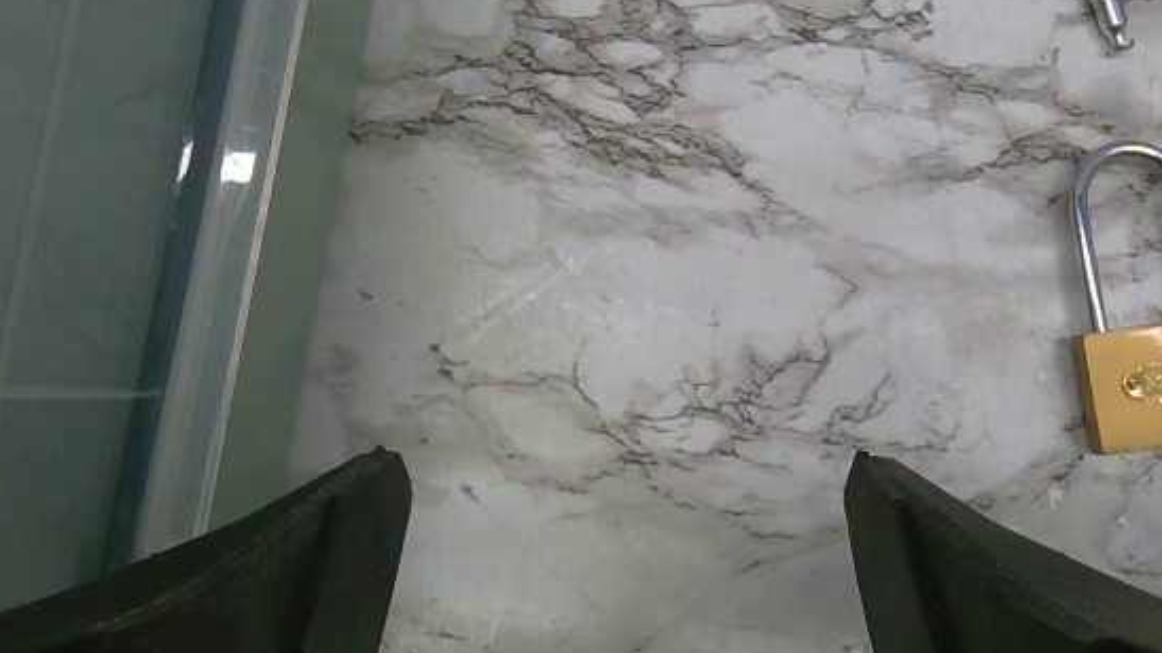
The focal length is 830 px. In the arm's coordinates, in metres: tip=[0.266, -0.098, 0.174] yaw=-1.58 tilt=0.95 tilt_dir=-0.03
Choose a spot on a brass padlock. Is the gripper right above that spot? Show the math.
Brass padlock: at (1158, 382)
Spot straight below the gripper: (634, 454)
Error right in the picture ≈ 0.190 m
Error up in the picture ≈ 0.025 m
Picture right, in the arm's axes = (cos(yaw), sin(yaw)) = (cos(-1.58), sin(-1.58)) = (-0.009, -1.000)
Picture up, in the arm's axes = (-sin(yaw), cos(yaw)) = (1.000, -0.009)
Move = error right × picture right + error up × picture up = 0.190 × (-0.009, -1.000) + 0.025 × (1.000, -0.009) = (0.023, -0.190) m
Goal = tip + move = (0.266, -0.098) + (0.023, -0.190) = (0.289, -0.288) m
Distance to move = √(0.023² + (-0.190)²) = 0.191 m
Lined up (within 0.02 m)? 0.191 ≥ 0.02, so no
